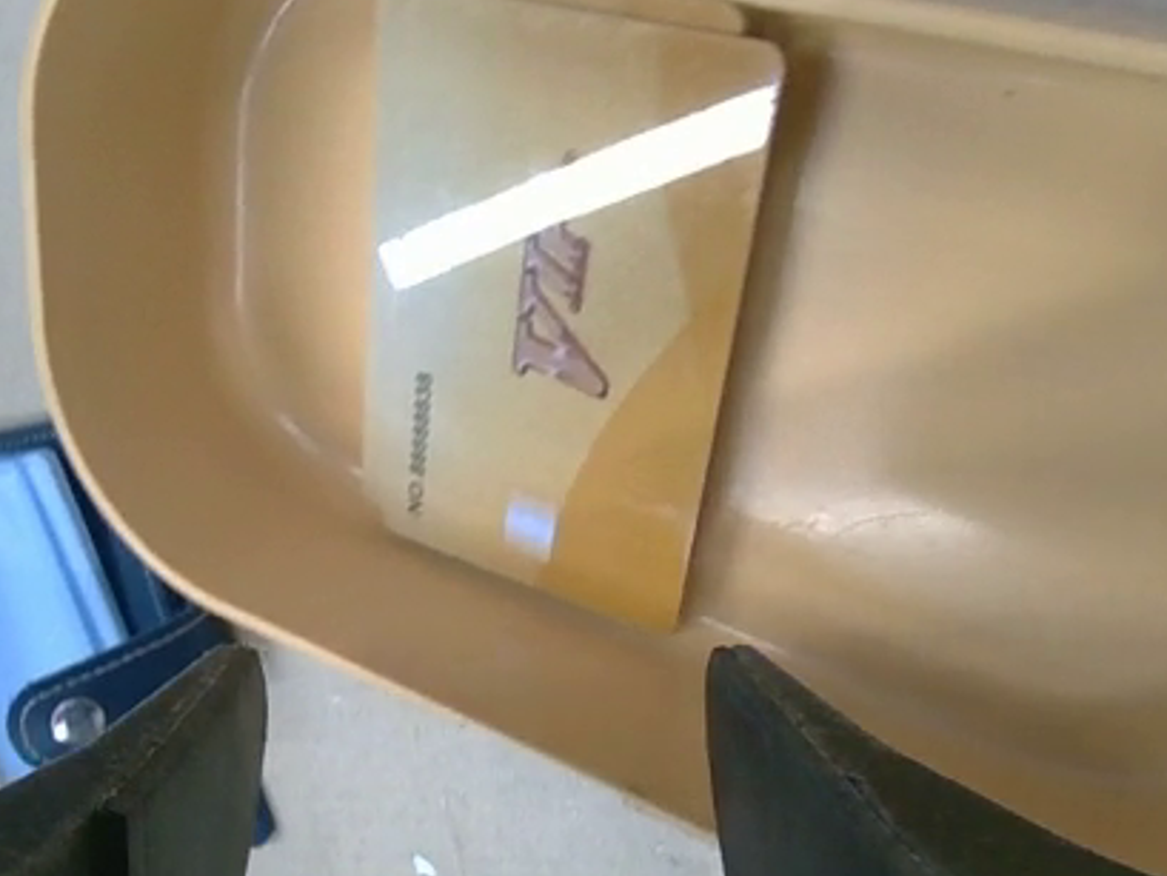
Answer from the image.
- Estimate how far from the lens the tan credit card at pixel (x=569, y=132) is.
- 0.164 m
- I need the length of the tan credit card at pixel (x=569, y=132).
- 0.084 m
